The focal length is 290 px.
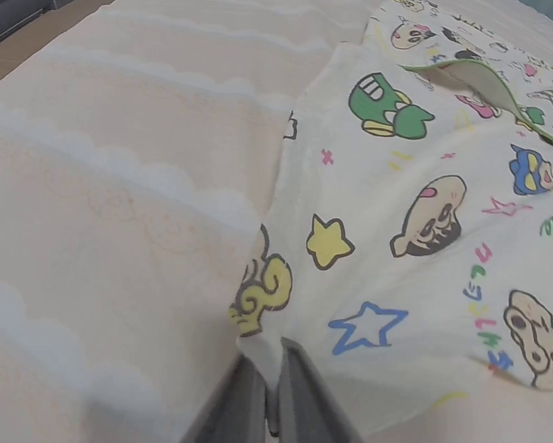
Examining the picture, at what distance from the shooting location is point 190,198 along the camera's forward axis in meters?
0.117

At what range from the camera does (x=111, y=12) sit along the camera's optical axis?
0.705 ft

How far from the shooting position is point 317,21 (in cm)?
22.9

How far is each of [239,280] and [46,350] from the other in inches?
2.88

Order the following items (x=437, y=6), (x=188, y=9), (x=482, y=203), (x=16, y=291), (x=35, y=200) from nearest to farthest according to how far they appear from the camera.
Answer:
(x=16, y=291) → (x=35, y=200) → (x=482, y=203) → (x=188, y=9) → (x=437, y=6)

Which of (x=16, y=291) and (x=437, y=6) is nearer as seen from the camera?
(x=16, y=291)

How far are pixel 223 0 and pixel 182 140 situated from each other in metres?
0.216

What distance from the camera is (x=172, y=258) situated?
103 mm

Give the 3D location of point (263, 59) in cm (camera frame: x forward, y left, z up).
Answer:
(18.3, 0.9, 11.3)

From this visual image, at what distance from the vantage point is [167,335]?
0.089 m

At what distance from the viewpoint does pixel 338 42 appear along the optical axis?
0.683ft

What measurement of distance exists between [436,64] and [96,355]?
0.270m

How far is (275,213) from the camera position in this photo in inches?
4.60

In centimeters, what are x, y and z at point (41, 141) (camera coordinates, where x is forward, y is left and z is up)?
(12.3, 12.6, 4.1)

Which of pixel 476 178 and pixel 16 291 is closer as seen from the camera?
pixel 16 291

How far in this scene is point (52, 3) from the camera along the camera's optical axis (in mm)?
1119

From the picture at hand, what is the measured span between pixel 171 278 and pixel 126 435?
0.178 feet

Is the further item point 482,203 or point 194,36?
point 194,36

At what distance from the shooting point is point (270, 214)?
116 millimetres

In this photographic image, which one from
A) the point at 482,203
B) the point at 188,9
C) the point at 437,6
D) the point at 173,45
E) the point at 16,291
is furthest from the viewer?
the point at 437,6

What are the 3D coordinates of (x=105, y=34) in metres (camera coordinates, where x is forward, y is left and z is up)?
(0.189, 0.145, 0.156)

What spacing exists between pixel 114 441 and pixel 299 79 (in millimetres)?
203

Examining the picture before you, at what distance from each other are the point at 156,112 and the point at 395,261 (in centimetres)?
14.0
